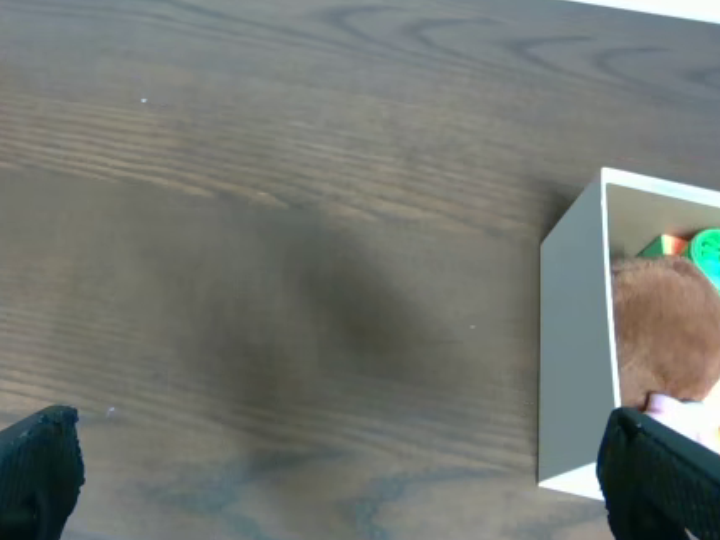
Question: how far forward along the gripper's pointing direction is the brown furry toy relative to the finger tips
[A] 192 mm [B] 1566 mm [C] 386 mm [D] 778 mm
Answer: A

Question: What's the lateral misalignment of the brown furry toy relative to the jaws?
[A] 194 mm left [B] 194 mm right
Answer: B

